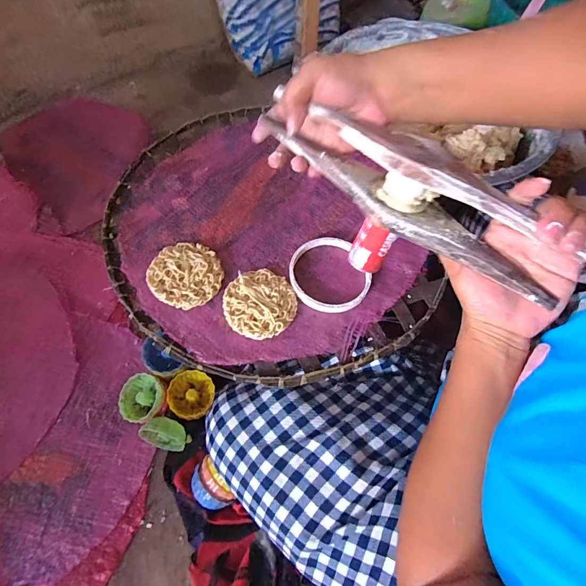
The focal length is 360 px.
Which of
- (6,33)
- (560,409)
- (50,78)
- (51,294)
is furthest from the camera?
(50,78)

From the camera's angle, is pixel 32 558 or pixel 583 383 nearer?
pixel 583 383

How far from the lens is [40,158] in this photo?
70.3 cm

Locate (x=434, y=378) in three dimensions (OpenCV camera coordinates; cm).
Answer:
(18.3, 11.0, 47.0)

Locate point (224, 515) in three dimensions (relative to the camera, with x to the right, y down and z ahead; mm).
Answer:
(-84, 274, 449)

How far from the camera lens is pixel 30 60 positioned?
2.474 feet

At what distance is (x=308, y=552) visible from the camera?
1.125 ft

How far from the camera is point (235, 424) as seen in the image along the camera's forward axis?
38.6 cm

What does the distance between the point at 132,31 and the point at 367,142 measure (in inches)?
31.64

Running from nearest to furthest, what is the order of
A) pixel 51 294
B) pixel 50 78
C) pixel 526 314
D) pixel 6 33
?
pixel 526 314 → pixel 51 294 → pixel 6 33 → pixel 50 78

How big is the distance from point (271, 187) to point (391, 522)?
0.378 m

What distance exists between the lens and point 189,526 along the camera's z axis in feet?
1.527

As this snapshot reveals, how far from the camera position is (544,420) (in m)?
0.221

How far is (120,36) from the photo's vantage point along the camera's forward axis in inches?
31.27

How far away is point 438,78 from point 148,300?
32.3 centimetres

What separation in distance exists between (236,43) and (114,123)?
334mm

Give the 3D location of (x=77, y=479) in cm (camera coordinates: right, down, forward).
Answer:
(-28.4, 24.5, 47.7)

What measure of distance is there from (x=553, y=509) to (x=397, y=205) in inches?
8.54

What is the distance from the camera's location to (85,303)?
0.587 meters

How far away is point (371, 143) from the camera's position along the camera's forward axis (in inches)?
10.97

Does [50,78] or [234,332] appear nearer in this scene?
[234,332]

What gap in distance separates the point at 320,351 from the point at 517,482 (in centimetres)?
18.4

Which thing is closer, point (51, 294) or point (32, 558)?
point (32, 558)
